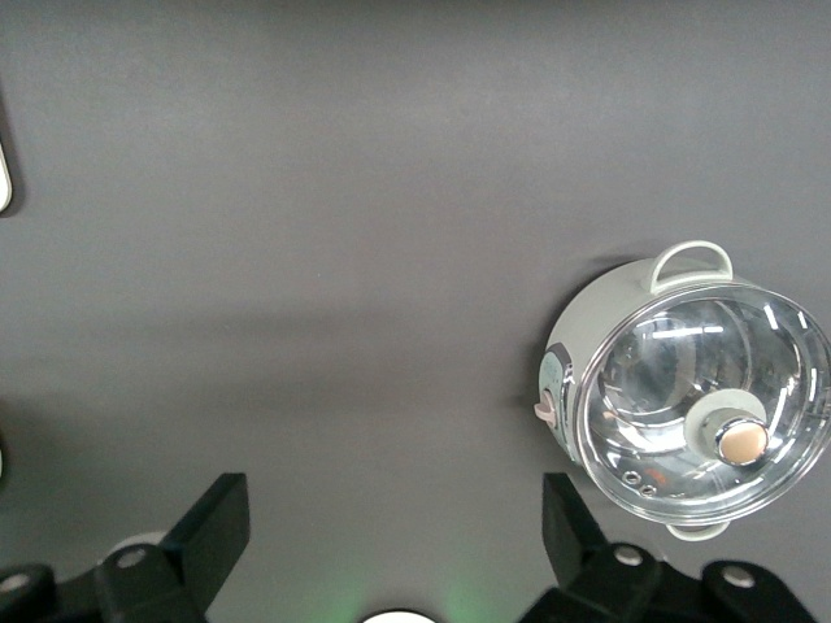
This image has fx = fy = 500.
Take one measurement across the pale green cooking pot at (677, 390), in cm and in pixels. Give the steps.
Actual span ≈ 24.1 cm
Opposite edges: (593, 482), (781, 294)
Apparent span = sqrt((781 - 593)^2 + (482 - 294)^2) = 266 px
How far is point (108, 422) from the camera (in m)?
0.61
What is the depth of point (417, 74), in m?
0.50
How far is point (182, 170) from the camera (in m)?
0.53
